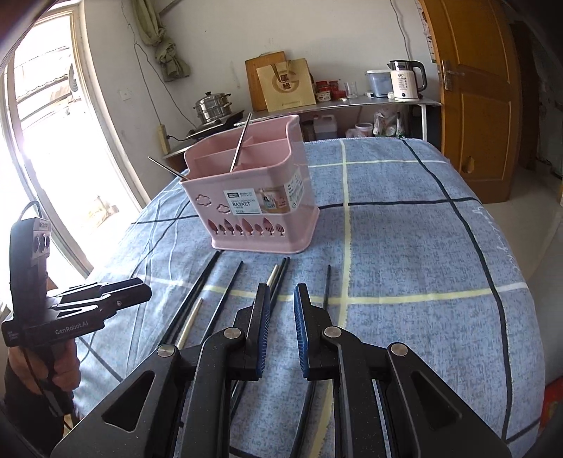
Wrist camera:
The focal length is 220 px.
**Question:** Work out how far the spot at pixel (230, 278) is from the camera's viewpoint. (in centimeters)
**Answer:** 24.8cm

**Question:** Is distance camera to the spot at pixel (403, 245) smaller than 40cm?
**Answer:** yes

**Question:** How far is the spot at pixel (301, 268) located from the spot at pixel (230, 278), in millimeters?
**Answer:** 84mm

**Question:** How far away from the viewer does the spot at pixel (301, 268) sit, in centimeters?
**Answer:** 23.3cm

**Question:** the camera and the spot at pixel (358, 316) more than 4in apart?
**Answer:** yes

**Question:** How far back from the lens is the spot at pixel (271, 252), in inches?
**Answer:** 10.4in

